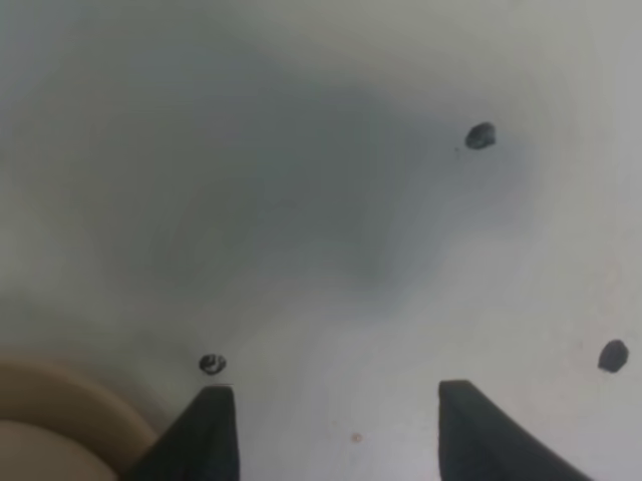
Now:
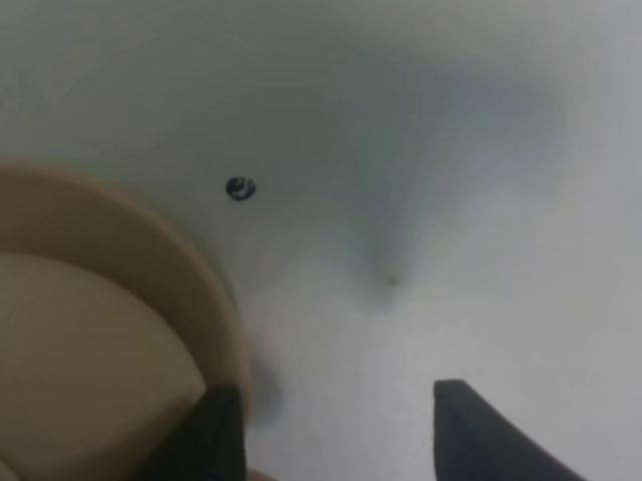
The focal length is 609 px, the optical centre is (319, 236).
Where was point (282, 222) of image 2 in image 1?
[250, 391]
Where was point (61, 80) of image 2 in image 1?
[57, 287]
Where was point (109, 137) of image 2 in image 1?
[98, 330]
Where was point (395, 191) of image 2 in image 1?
[347, 357]
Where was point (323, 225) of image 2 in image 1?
[287, 391]
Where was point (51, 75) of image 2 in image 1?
[48, 284]
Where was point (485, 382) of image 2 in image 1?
out of view
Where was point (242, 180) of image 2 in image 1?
[213, 357]
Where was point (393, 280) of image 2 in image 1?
[354, 435]
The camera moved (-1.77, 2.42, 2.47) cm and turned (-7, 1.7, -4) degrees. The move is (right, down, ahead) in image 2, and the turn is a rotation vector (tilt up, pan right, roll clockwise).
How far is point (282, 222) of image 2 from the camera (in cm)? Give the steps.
Same point in image 1: (250, 391)
Lens distortion: small
Without the rotation = (250, 391) rotated by (7, -1.7, 4) degrees = (225, 309)
Shift in y = 309 - 222 = 87 px
Pixels from centre = 309 - 236 = 73 px
Depth = (focal length × move down - pixels from centre × move ahead) / shift = (609 × 2.42 - 73 × 2.47) / 87 = (1473.78 - 180.31) / 87 = 1293.47 / 87 = 14.9 cm
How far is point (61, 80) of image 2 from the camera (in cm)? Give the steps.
Same point in image 1: (57, 287)
Lens distortion: small
Without the rotation = (57, 287) rotated by (7, -1.7, 4) degrees = (35, 193)
Shift in y = 193 - 80 = 113 px
Pixels from centre = 193 - 236 = -43 px
Depth = (focal length × move down - pixels from centre × move ahead) / shift = (609 × 2.42 - (-43) × 2.47) / 113 = (1473.78 - (-106.21)) / 113 = 1579.99 / 113 = 14.0 cm
